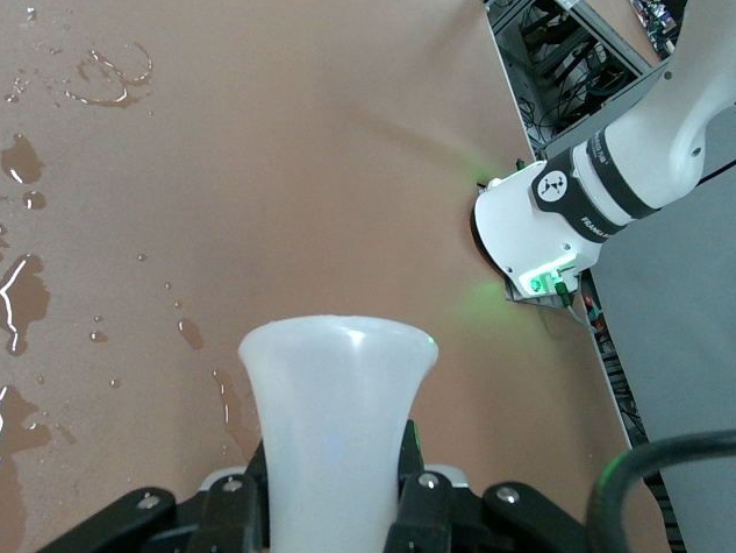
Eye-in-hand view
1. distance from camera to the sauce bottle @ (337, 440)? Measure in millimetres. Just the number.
120
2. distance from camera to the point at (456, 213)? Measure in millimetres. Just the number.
604
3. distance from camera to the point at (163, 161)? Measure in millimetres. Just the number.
373
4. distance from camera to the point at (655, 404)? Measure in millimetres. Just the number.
1130
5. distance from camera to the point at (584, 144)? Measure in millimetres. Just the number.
511
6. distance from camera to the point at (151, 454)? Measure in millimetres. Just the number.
285
